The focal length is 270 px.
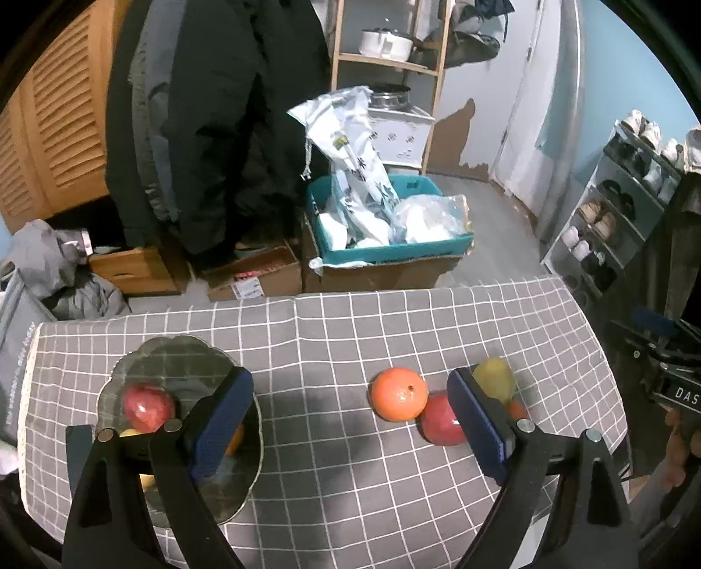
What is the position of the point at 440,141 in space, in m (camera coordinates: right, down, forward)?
(0.583, -0.974, 1.431)

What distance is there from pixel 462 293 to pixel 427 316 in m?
0.075

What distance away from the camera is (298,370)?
0.311 metres

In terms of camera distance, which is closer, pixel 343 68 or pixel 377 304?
pixel 377 304

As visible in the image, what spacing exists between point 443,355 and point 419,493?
0.199m

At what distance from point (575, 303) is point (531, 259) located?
90.3cm

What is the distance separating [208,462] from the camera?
0.202 feet

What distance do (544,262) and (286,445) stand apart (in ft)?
4.724

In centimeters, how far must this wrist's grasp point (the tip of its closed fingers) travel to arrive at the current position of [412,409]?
18.2

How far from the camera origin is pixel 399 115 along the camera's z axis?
1.908ft

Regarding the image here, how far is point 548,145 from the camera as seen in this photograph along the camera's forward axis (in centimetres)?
113.2

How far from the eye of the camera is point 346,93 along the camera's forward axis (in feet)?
1.396

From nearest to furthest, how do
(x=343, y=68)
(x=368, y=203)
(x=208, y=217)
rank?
1. (x=208, y=217)
2. (x=368, y=203)
3. (x=343, y=68)

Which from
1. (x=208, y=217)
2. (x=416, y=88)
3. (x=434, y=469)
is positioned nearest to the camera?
(x=434, y=469)

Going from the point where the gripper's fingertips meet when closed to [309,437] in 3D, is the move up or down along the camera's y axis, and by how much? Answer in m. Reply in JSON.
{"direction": "down", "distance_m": 0.121}

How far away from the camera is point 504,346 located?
0.388m

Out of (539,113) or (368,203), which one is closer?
(368,203)

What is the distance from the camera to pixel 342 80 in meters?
0.706

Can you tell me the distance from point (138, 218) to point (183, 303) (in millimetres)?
407

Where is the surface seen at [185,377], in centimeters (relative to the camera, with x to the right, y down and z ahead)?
(-21.6, 10.9, 29.9)

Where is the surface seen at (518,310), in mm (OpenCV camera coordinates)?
(317, 28, 429)

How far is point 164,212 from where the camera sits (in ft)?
1.530

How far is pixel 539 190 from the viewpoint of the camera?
1.320m

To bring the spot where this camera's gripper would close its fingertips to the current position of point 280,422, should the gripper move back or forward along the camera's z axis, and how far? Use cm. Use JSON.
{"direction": "forward", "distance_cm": 14.5}

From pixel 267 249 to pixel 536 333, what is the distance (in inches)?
30.93

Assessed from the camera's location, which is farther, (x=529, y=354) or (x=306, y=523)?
(x=529, y=354)

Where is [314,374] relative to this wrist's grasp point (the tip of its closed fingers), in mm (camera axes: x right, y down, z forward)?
(-41, 61, 180)
